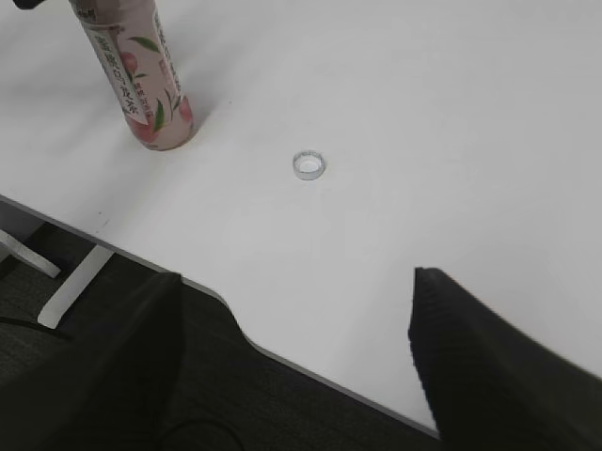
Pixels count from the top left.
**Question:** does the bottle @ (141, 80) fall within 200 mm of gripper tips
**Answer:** no

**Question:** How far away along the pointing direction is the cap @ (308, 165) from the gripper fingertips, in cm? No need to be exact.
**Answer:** 32 cm

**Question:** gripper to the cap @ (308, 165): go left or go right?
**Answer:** right

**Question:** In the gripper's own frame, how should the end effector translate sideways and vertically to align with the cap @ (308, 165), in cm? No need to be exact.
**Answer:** right: 2 cm / down: 7 cm

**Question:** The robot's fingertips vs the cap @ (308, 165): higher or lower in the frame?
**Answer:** lower

